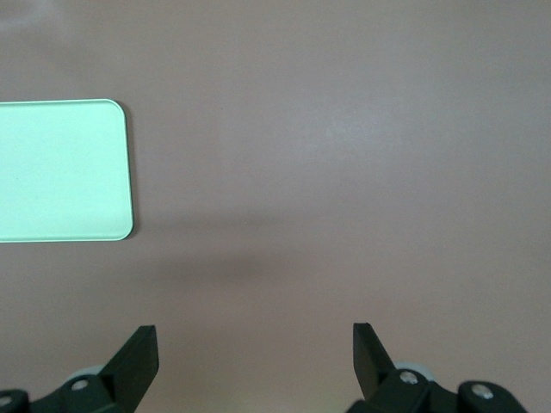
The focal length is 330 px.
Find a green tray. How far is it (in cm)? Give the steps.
Location: (64, 150)
Endpoints: (63, 100), (66, 240)
Apparent size = sqrt((66 - 63)^2 + (240 - 100)^2) = 140 px
True size: about 26.5 cm
Distance = focal length * true size / apparent size = 330 * 26.5 / 140 = 62.5 cm
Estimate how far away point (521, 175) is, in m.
0.601
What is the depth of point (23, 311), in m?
0.670
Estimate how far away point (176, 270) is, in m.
0.648
